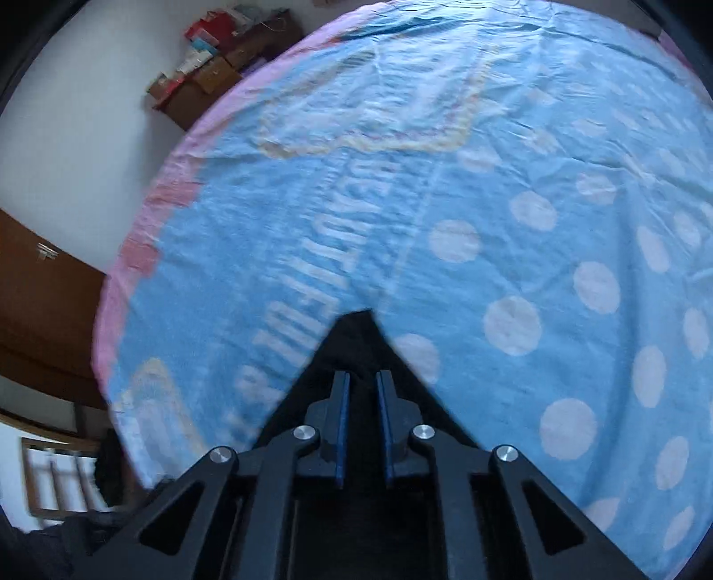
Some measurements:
Between the spot at (498, 368) and the spot at (272, 348), the one lying at greater depth is the spot at (272, 348).
The spot at (211, 114) is more remote from the camera than the spot at (304, 123) by 14.2 cm.
From the lens, the spot at (447, 274) is about 14.4 cm away.
The spot at (494, 324) lies at roughly 12.4 cm from the camera.
In this image, the depth of the spot at (332, 136) is roughly 23.5 cm.
A straight line from the spot at (494, 324) to the spot at (332, 136) would be 23.1 cm long.
Taking depth into account, the spot at (447, 274) and the spot at (498, 368) are 5.8 cm apart.
The distance separating the spot at (211, 114) and the spot at (304, 123) is roughly 34.4 cm.
